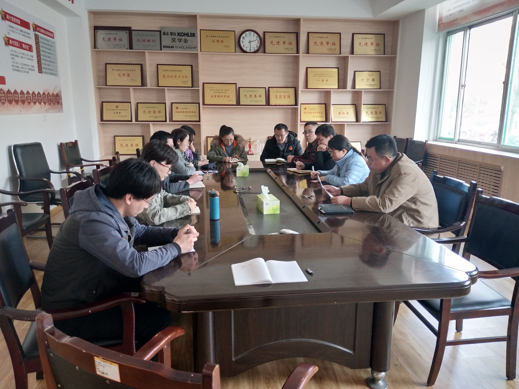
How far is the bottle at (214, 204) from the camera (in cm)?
244.2
